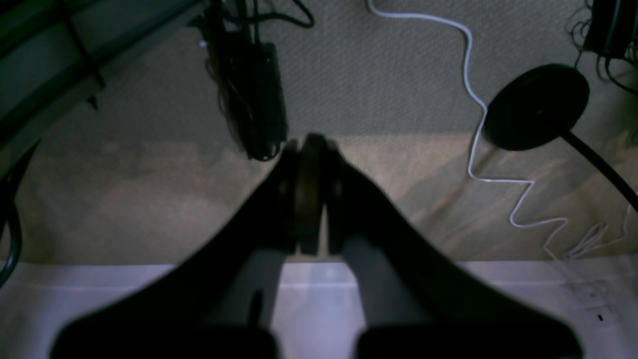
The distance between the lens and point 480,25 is 239 mm.
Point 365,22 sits 231 mm from the camera.
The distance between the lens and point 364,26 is 233 mm.
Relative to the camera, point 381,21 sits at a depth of 231 mm.
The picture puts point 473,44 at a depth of 249 mm.
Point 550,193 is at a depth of 377 mm.
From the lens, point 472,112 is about 293 mm away.
